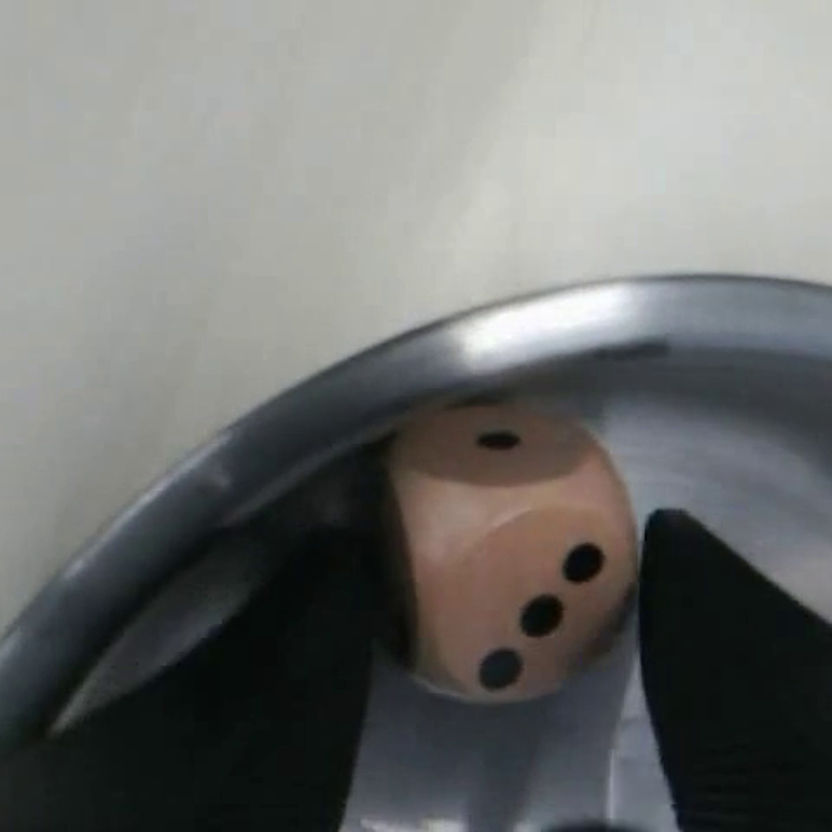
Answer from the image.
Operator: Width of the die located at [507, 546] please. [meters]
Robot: 0.031 meters
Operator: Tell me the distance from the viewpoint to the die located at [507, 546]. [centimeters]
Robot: 9.9 centimeters
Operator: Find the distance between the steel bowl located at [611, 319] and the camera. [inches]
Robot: 3.9 inches
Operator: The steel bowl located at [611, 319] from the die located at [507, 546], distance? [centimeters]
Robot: 2.9 centimeters
